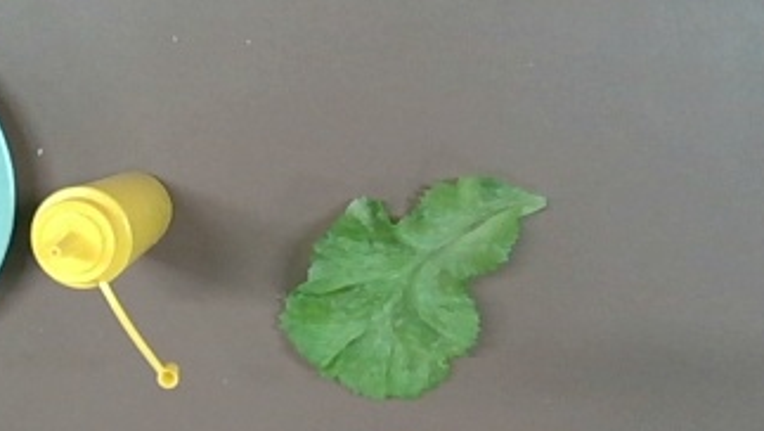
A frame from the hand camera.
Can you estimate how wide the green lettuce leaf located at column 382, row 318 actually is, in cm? 10.0 centimeters
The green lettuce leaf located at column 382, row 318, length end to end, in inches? 5.6 inches
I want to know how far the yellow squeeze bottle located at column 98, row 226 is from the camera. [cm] 41.1 centimeters
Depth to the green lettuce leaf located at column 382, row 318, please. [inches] 22.1 inches
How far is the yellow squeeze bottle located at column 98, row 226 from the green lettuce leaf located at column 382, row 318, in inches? 8.4 inches
